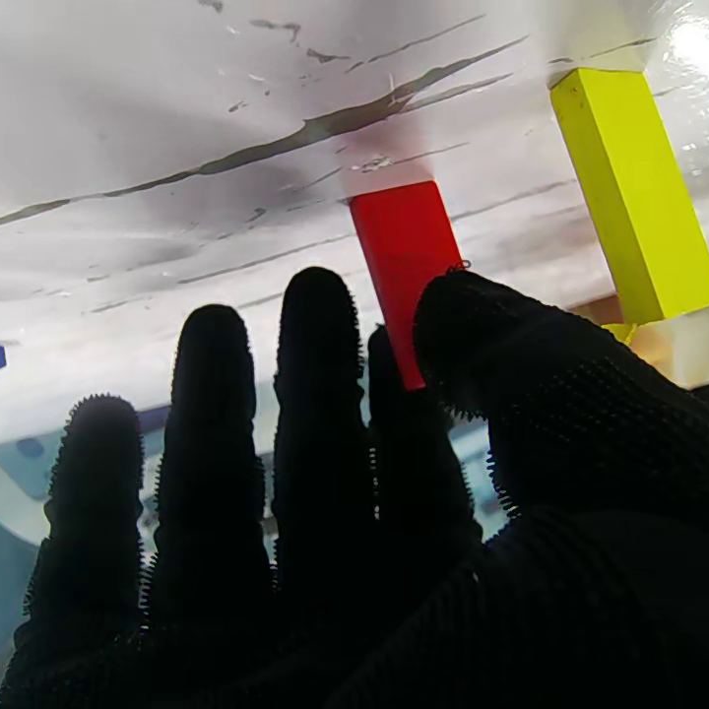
The distance from the camera to the yellow domino at [668, 284] is 9.0 centimetres.
From one end to the other, the yellow domino at [668, 284] is roughly 4.5 centimetres.
The small red wooden domino block at [400, 215] sits 10.7 centimetres from the camera.
The vector from the small red wooden domino block at [400, 215] to the yellow domino at [668, 284] has a length of 4.9 centimetres.
